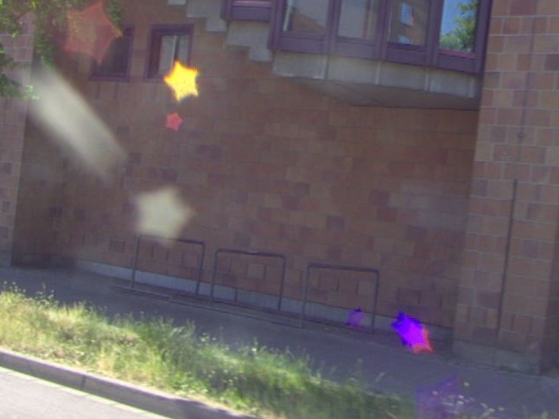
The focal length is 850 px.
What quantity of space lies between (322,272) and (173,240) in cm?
265

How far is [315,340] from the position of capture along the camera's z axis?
9968 millimetres

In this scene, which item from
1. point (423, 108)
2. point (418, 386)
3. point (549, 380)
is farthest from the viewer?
point (423, 108)

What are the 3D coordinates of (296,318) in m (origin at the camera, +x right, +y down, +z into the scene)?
(0.23, 1.42, 11.48)

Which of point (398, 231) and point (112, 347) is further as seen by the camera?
point (398, 231)

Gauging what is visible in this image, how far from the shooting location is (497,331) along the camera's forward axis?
9.59 meters

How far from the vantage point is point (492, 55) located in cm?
981

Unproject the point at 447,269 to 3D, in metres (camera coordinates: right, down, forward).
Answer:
(2.16, 0.74, 10.96)

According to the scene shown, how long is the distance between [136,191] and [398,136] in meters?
4.54

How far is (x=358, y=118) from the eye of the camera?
11.7 metres

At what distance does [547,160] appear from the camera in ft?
30.9

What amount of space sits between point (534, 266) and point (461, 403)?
97.5 inches

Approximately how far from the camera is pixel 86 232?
1416 centimetres

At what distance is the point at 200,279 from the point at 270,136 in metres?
2.26

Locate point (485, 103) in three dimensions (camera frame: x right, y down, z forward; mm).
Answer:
(2349, -1157, 9793)

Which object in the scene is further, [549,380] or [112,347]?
[549,380]

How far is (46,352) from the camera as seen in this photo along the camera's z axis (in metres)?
7.92

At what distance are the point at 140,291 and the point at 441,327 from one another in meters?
4.50

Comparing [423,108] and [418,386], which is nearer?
[418,386]

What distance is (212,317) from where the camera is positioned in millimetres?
10939

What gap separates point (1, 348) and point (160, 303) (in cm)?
384

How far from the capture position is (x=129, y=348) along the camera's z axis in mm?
7920

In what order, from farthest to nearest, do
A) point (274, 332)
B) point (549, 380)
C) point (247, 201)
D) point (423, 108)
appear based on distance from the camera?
point (247, 201), point (423, 108), point (274, 332), point (549, 380)
